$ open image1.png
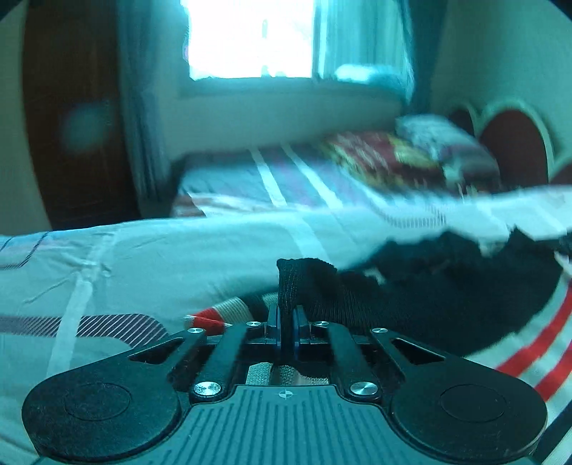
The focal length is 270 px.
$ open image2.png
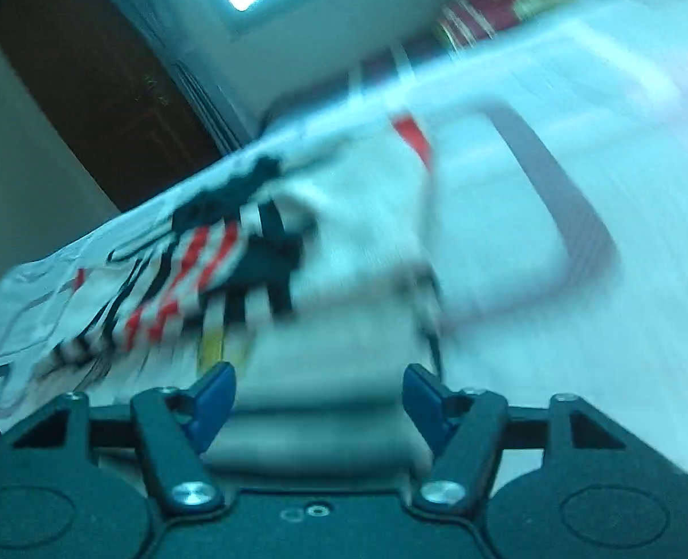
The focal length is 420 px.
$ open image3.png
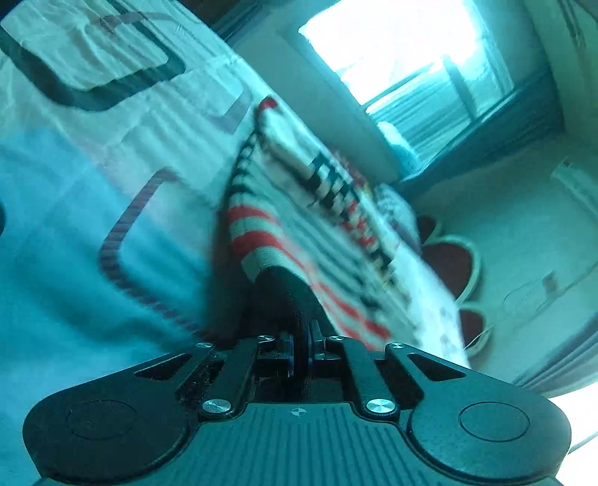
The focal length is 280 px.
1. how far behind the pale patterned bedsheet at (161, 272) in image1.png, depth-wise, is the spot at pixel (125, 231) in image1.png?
4.6 centimetres
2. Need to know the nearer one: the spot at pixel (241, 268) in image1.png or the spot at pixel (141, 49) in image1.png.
the spot at pixel (241, 268) in image1.png
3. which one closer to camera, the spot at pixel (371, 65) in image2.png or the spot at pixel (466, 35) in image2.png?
the spot at pixel (466, 35) in image2.png
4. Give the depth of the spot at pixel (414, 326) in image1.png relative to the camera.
15.6 centimetres
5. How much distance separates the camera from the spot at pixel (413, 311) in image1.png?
16.8 centimetres
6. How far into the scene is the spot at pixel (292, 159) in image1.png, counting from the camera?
142.1 centimetres
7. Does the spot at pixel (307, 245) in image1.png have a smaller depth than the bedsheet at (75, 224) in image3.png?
no
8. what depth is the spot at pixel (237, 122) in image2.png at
177.9 centimetres
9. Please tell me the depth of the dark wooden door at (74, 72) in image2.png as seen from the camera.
171.2 centimetres
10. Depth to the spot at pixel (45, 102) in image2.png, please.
180.6 centimetres
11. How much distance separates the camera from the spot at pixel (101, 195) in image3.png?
13.6 centimetres
